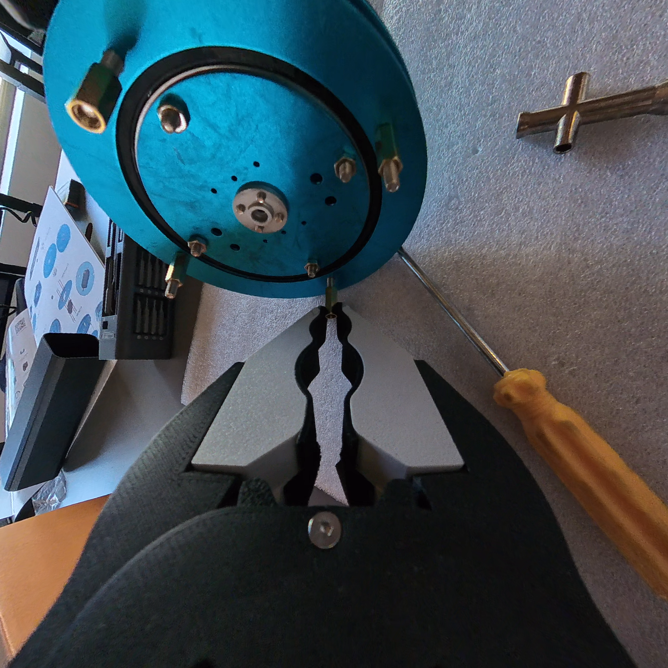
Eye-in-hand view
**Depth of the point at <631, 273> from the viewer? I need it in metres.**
The z-distance from the camera to the point at <631, 273> is 0.095 metres.

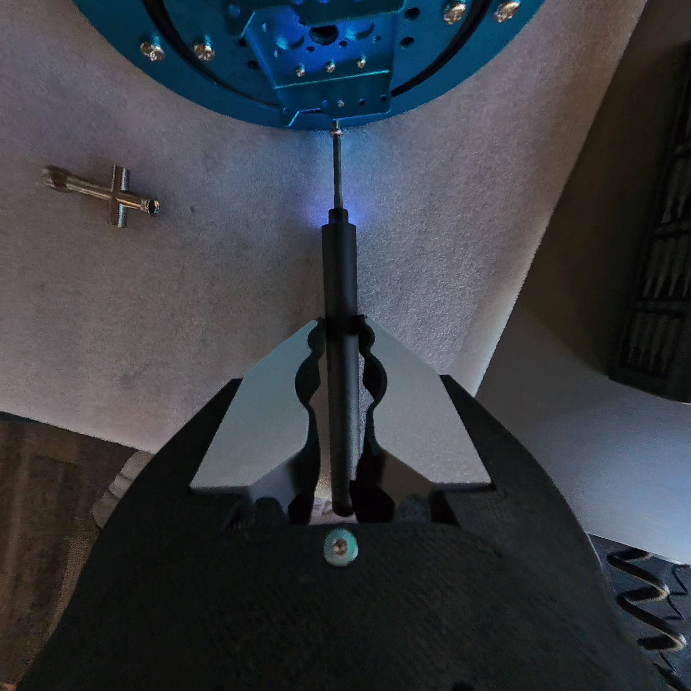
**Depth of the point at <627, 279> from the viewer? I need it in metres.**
The z-distance from the camera to the point at <627, 279> is 0.158 metres.

